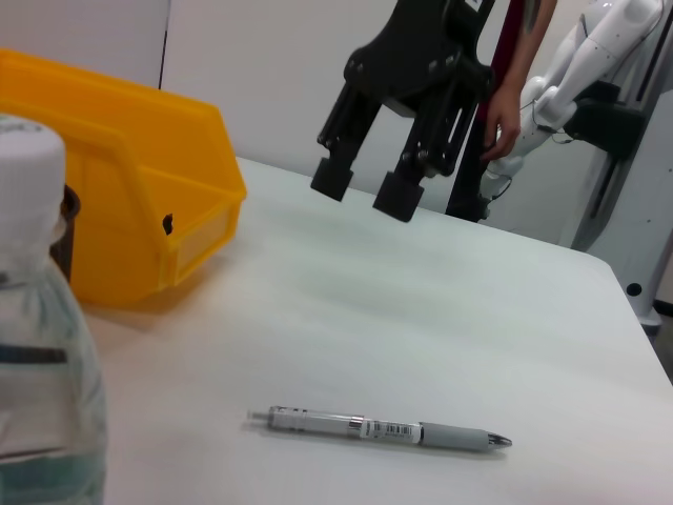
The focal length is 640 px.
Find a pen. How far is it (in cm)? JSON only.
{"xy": [384, 428], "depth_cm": 34.9}
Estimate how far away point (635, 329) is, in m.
0.581
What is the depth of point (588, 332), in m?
0.550
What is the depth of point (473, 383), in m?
0.431
